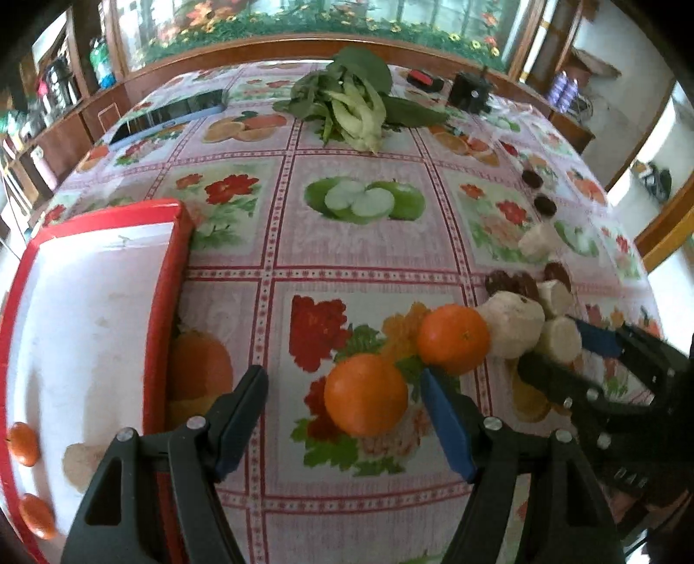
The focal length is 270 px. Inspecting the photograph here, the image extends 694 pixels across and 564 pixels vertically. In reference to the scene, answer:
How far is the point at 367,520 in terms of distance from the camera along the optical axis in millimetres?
94

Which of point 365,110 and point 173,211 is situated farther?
point 365,110

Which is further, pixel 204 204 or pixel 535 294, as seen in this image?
pixel 204 204

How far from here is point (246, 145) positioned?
0.20 m

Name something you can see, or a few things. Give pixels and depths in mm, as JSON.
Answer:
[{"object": "dark flat tablet", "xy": [174, 115], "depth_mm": 219}, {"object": "orange", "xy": [367, 393], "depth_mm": 95}, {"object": "pale root chunk", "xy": [512, 323], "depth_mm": 112}, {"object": "red-rimmed white tray", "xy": [167, 282], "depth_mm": 110}]

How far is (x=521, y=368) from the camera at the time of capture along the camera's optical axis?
0.395 feet

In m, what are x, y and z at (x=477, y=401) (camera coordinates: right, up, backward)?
(0.073, -0.056, -0.125)

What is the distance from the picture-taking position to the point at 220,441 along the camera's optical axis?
0.07m

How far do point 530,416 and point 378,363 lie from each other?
112mm

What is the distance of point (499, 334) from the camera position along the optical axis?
0.375 ft

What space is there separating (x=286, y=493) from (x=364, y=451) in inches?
1.68

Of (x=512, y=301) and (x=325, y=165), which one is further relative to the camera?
(x=325, y=165)

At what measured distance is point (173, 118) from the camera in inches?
8.50

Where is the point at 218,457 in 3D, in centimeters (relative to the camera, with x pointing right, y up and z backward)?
(-3.6, -4.6, -6.1)

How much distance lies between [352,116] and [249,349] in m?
0.20

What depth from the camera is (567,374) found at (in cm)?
9.3

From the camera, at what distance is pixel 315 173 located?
0.19m
